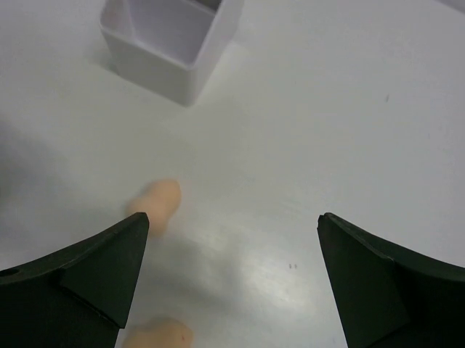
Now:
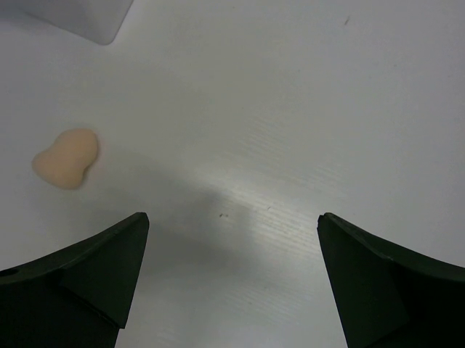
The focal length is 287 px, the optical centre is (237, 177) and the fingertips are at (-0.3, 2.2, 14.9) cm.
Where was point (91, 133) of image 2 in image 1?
[175, 183]
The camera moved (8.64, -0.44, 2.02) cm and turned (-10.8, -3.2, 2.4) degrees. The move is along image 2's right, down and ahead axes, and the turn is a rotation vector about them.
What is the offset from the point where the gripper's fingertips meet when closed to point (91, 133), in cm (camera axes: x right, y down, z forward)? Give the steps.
Same point in image 1: (175, 183)
Lens distortion: small
Without the rotation = (175, 183) rotated by (10.8, 3.2, -2.4) degrees = (190, 131)
Shift in x = 190 - 91 = 99 px
Pixels from centre = 190 - 237 = -47 px
Depth = (focal length × move right - pixels from centre × move ahead) / shift = (287 × 8.64 - (-47) × 2.02) / 99 = (2479.68 - (-94.94)) / 99 = 2574.62 / 99 = 26.0 cm
Right of the camera ≈ -13.4 cm
Down from the camera ≈ -4.1 cm
From the fingertips = (right, down, depth) - fingertips = (-13.4, -4.1, 26.0) - (-0.3, 2.2, 14.9) = (-13.1, -6.3, 11.1) cm
Between the fingers? no
